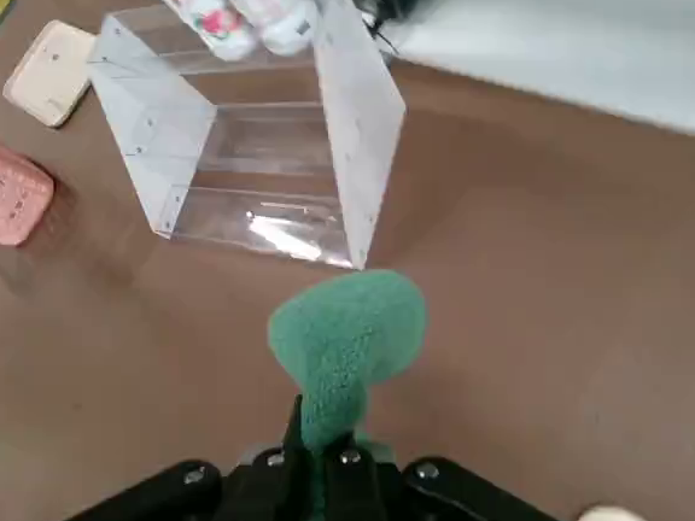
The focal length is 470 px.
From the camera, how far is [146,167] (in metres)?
0.682

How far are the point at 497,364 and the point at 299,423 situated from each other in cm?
39.7

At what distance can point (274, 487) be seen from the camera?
0.097 meters

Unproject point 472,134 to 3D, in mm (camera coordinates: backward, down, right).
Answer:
(-575, -157, 155)

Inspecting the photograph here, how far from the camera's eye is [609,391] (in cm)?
43.3

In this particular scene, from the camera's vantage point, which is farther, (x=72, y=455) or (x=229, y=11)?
(x=72, y=455)

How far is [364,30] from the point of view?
51.0cm

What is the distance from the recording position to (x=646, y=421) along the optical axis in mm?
415

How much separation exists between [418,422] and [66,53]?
111.9 centimetres

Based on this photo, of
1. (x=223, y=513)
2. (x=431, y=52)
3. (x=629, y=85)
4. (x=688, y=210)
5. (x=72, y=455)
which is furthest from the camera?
(x=72, y=455)

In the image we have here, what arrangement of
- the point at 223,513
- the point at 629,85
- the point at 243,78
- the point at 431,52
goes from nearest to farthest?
the point at 223,513
the point at 629,85
the point at 431,52
the point at 243,78

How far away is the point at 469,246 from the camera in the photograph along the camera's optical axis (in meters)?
0.533

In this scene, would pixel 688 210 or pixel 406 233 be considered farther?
pixel 406 233

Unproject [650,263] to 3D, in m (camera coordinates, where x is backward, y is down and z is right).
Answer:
(-0.451, 0.003, 0.298)

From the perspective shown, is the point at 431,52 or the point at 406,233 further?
the point at 431,52

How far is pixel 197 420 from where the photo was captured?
617 mm

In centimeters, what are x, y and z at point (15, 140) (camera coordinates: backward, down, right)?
(-104.5, -26.9, -74.5)

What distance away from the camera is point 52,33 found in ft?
3.652

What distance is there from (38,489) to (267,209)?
536 mm

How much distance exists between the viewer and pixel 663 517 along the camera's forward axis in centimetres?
39.1

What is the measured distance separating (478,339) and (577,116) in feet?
0.920

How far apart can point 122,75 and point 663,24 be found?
0.669 metres

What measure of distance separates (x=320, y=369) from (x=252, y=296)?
0.520 metres
